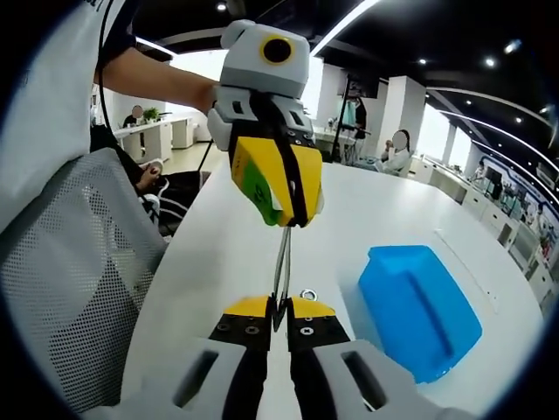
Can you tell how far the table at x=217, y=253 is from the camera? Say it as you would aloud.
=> twenty-three centimetres
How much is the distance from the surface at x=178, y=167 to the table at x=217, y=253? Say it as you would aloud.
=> two hundred eighty-two centimetres
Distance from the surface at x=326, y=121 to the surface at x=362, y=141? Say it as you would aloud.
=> one hundred ninety-four centimetres
